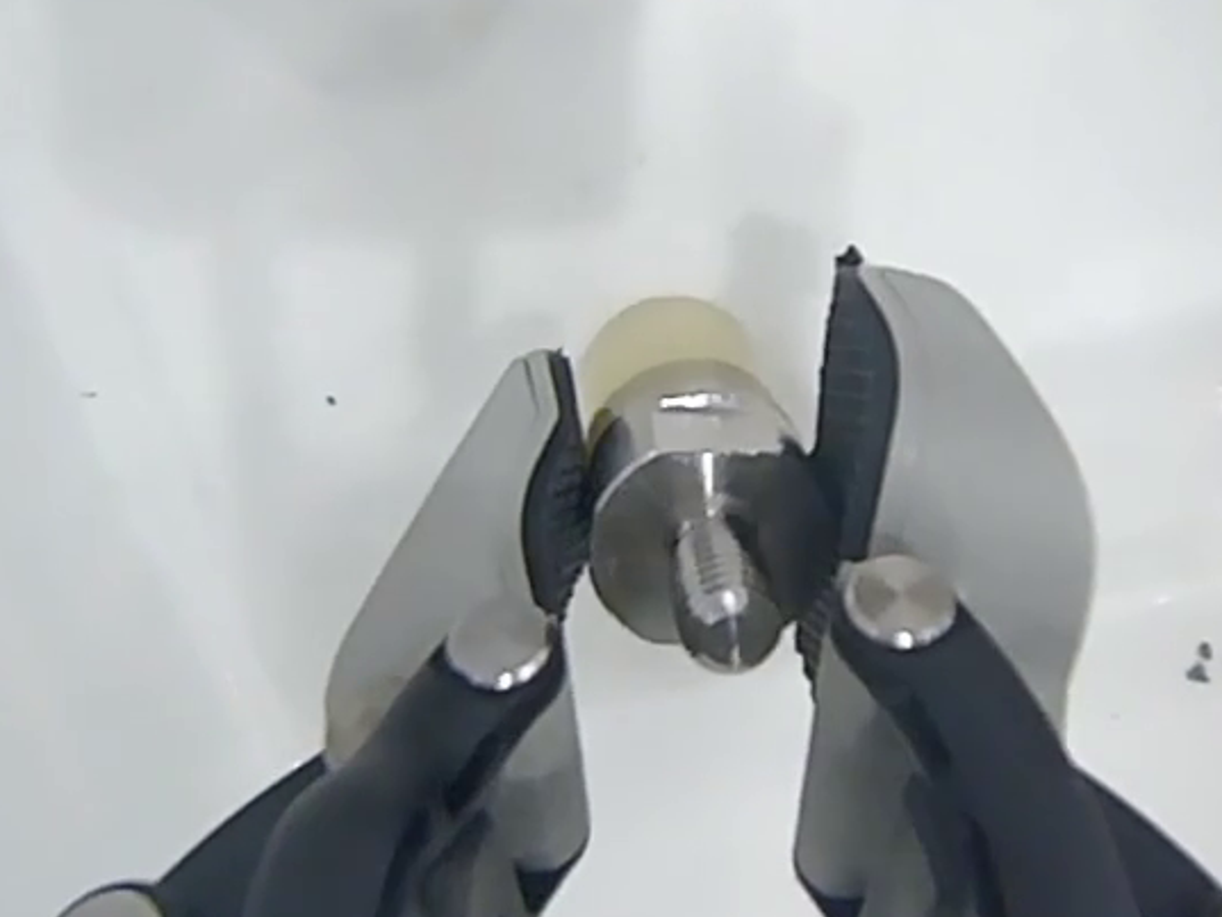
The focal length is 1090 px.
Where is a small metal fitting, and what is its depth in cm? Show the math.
Pixel: (711, 524)
Opposite edges: (592, 516), (822, 516)
Apparent size = 822 - 592 = 230 px
Physical size ~ 2.3 cm
Distance = focal length * physical size / apparent size = 1090 * 2.3 / 230 = 10.9 cm
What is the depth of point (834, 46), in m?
0.138
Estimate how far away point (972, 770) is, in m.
0.077
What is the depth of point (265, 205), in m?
0.138
